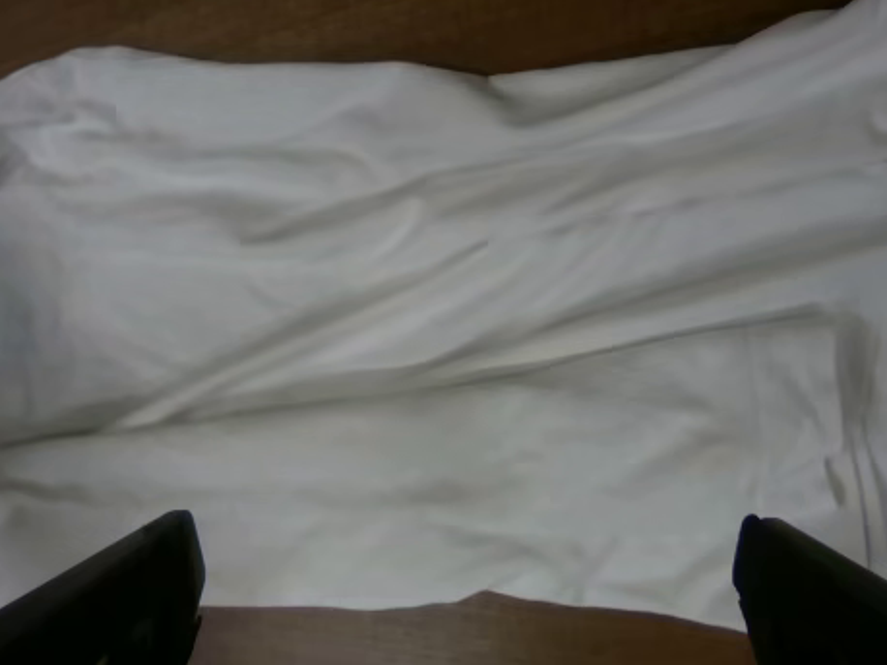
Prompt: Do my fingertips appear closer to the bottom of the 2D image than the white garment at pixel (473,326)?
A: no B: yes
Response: B: yes

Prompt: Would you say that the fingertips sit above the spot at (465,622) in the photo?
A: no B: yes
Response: B: yes

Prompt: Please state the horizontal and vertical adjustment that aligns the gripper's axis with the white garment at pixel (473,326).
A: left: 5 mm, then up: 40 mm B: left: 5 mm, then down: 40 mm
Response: B: left: 5 mm, then down: 40 mm

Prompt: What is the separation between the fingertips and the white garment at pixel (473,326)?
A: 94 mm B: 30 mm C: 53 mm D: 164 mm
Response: D: 164 mm

